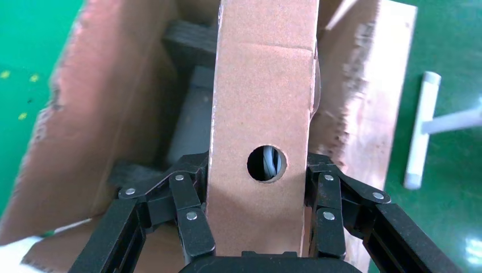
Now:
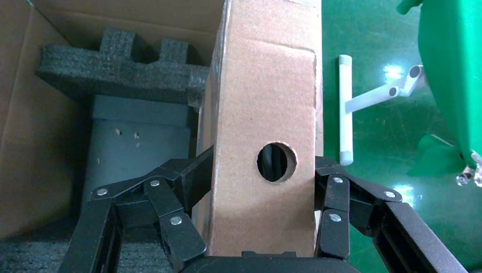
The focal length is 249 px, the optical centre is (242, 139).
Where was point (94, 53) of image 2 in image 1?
[204, 29]
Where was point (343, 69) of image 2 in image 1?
[427, 87]
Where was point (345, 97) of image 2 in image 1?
[424, 117]
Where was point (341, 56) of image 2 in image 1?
[426, 72]
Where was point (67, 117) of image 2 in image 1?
[171, 81]
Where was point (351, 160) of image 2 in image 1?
[418, 185]
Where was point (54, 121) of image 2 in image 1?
[163, 81]
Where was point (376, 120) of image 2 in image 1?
[457, 149]
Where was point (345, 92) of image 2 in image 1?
[425, 111]
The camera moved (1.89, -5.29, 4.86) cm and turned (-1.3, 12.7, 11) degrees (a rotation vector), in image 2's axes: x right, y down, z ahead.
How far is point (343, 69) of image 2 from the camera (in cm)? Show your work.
Same point in image 1: (427, 87)
Lens distortion: small
Without the rotation = (427, 87) rotated by (1.3, -12.7, -11) degrees = (342, 62)
Disparity in y = 62 - 69 = -7 px, too small to triangulate
Depth: about 124.9 cm
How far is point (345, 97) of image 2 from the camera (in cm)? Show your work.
Same point in image 1: (424, 117)
Lens distortion: small
Without the rotation = (424, 117) rotated by (1.3, -12.7, -11) degrees = (344, 89)
Disparity in y = 89 - 97 = -8 px, too small to triangulate
Depth: about 124.1 cm
